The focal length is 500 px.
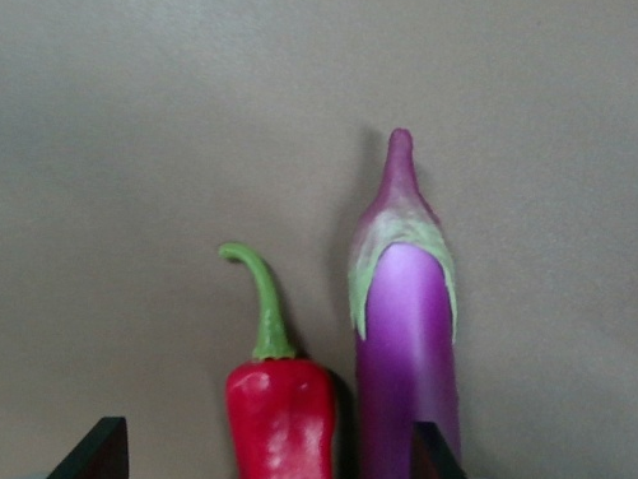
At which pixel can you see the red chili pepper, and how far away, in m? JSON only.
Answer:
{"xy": [280, 469], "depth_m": 0.167}

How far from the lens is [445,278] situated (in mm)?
166

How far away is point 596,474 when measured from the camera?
0.635 ft

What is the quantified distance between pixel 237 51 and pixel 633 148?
15.3cm

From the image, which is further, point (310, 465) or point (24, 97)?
point (24, 97)

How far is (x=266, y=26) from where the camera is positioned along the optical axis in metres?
0.193

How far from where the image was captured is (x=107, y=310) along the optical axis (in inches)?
8.03

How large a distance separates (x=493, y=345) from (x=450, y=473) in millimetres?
85

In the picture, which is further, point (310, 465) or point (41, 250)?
point (41, 250)

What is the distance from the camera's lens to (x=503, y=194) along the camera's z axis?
0.625ft

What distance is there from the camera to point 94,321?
0.671ft

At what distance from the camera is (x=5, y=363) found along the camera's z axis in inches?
8.20

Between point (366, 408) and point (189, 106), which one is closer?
point (366, 408)

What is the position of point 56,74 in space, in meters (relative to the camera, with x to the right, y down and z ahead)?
(-0.107, -0.067, 0.200)

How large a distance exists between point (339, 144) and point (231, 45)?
5.7cm

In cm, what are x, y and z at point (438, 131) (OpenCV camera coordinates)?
(4.5, -4.1, 19.1)

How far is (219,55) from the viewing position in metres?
0.195

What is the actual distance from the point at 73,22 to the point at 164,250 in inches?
3.88
